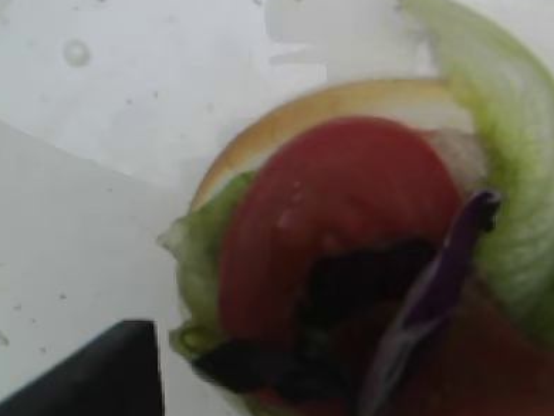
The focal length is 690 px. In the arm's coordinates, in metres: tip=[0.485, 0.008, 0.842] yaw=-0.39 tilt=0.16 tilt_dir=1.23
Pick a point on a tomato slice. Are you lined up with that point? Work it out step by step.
Tomato slice: at (355, 182)
Going straight down, the gripper lands at: (380, 354)
Offset right in the picture ≈ -0.005 m
Offset up in the picture ≈ 0.028 m
Picture right, in the arm's axes = (cos(yaw), sin(yaw)) = (cos(-0.39), sin(-0.39)) = (0.925, -0.380)
Picture up, in the arm's axes = (-sin(yaw), cos(yaw)) = (0.380, 0.925)
Move = offset right × picture right + offset up × picture up = -0.005 × (0.925, -0.380) + 0.028 × (0.380, 0.925) = (0.006, 0.028) m
Target = tip + move = (0.485, 0.008) + (0.006, 0.028) = (0.491, 0.036) m
Length of the move = √(0.006² + 0.028²) = 0.029 m
Lined up (within 0.02 m)? 0.029 ≥ 0.02, so no
